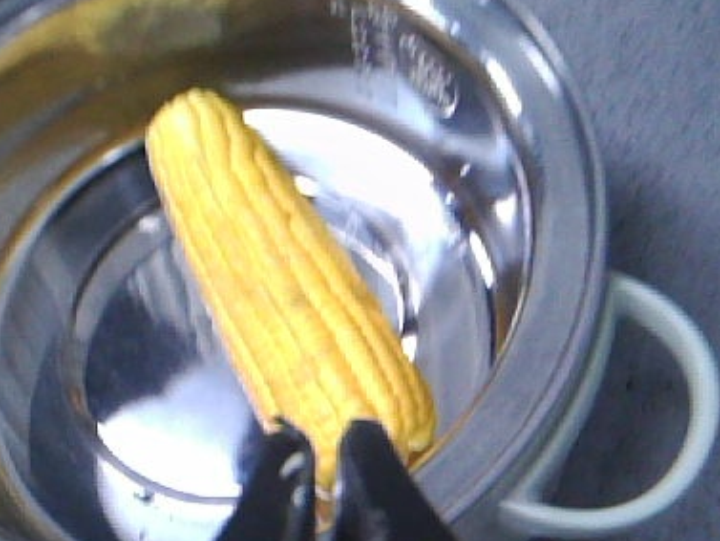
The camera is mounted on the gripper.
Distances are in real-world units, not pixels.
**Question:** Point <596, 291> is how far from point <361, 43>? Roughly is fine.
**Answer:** 6 inches or so.

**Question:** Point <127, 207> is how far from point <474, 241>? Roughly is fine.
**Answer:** 6 inches or so.

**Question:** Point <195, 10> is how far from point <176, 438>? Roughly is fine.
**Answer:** 6 inches or so.

